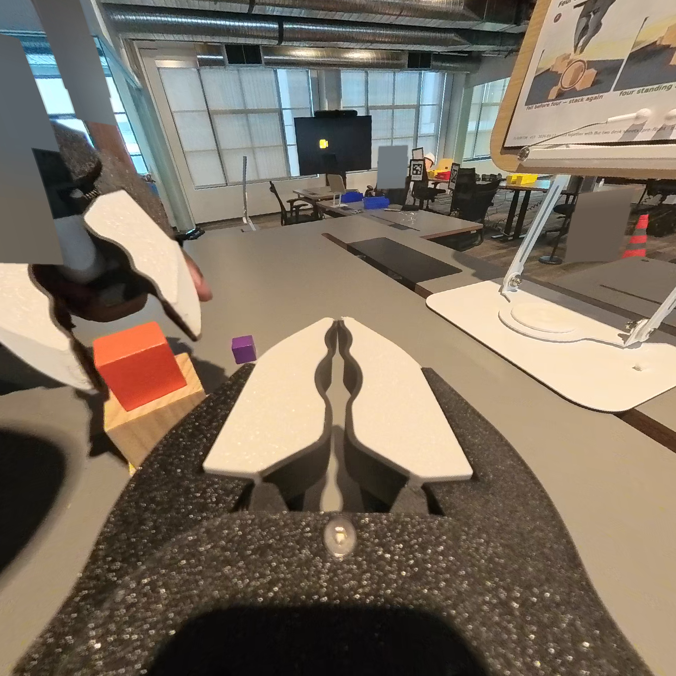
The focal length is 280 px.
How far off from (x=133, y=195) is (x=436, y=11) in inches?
229.56

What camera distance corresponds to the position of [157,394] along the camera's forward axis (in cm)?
12.8

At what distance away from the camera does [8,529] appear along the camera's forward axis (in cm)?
17.0

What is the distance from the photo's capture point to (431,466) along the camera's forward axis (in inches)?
2.51

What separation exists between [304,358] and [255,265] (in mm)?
493

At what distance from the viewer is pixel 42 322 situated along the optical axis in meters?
0.118

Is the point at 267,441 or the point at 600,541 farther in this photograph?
the point at 600,541

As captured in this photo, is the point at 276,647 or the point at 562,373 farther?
the point at 562,373

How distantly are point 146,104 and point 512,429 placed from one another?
6.555m

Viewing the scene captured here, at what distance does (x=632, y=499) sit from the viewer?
0.163m

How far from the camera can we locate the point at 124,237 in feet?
0.476

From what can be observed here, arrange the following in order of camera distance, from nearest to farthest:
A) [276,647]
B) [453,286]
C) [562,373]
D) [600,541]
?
[276,647], [600,541], [562,373], [453,286]

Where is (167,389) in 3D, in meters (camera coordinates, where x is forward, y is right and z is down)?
(0.130, -0.078, 0.024)

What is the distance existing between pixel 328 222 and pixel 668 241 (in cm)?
559.8

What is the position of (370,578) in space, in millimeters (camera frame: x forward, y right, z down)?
(44, 5, 37)

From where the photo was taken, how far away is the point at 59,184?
0.143 m

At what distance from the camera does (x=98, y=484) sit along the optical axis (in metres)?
0.191

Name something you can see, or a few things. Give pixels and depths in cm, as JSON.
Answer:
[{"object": "wooden cube", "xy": [157, 424], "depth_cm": 12.8}, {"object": "instruction board", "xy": [592, 73], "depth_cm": 26.3}, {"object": "small purple cube", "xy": [243, 349], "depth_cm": 28.6}, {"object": "red cube", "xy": [137, 364], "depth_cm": 11.7}]
